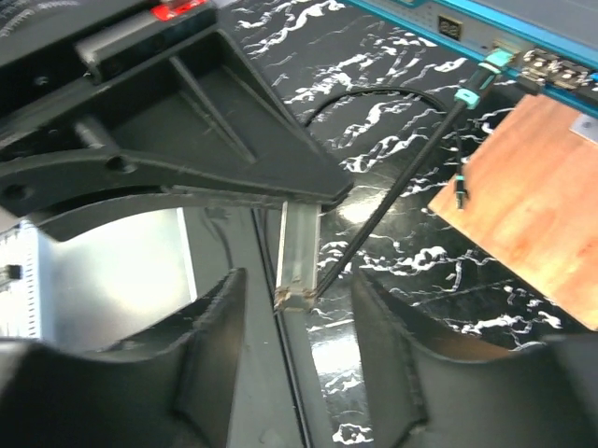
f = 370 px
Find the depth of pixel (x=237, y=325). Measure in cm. 12.5 cm
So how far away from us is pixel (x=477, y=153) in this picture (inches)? 18.1 in
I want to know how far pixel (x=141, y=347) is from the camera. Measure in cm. 7.1 cm
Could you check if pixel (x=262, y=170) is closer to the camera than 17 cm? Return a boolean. True
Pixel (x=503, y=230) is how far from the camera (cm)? 43.4 cm
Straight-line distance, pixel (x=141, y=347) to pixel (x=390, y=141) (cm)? 49.0 cm
